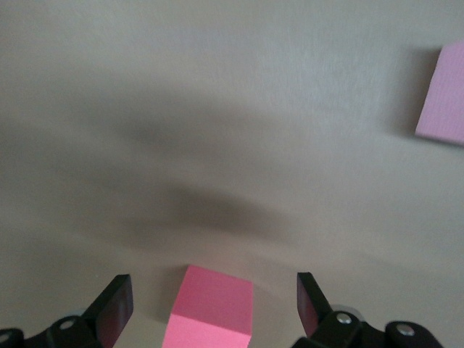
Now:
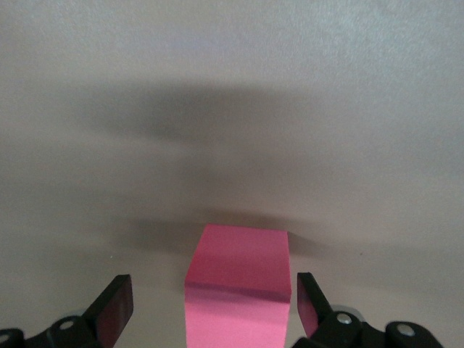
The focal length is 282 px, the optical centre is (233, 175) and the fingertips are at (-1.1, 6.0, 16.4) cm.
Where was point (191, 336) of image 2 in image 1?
out of view
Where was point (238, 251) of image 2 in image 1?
[214, 294]
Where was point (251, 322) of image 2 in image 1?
out of view
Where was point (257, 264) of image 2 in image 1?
[227, 308]
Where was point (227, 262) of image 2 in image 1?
[205, 302]
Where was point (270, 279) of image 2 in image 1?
[238, 320]
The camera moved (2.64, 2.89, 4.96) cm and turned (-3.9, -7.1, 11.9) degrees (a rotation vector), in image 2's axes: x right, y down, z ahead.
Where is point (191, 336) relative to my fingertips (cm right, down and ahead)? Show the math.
In image 1: out of view, so can't triangulate
Depth by eye: about 15.4 cm
Right of the camera: about -2.4 cm
Down from the camera: about 8.9 cm
Offset = (right, down, depth) - fingertips = (-2.4, 8.9, 15.4) - (-1.1, 6.0, 16.4) = (-1.3, 2.9, -1.0) cm
Between the fingers? no
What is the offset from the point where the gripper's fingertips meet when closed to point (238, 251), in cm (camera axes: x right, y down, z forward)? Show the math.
In image 1: (214, 294)
Lens distortion: small
With the camera's turn undone = (214, 294) rotated by (3.9, 7.1, -11.9) degrees = (271, 270)
Shift in x = 271 - 238 = 33 px
Pixels from centre = 271 - 233 = 38 px
Depth = (focal length * move right - pixels from centre * move ahead) / shift = (282 * 2.64 - 38 * 4.96) / 33 = (744.48 - 188.48) / 33 = 556 / 33 = 16.8 cm
Right of the camera = (x - centre x) * depth / focal length = (238 - 233) * 16.8 / 282 = 0.3 cm
Down from the camera = (y - centre y) * depth / focal length = (251 - 175) * 16.8 / 282 = 4.5 cm
Offset = (right, down, depth) - fingertips = (0.3, 4.5, 16.8) - (-1.1, 6.0, 16.4) = (1.4, -1.5, 0.4) cm
Between the fingers? maybe
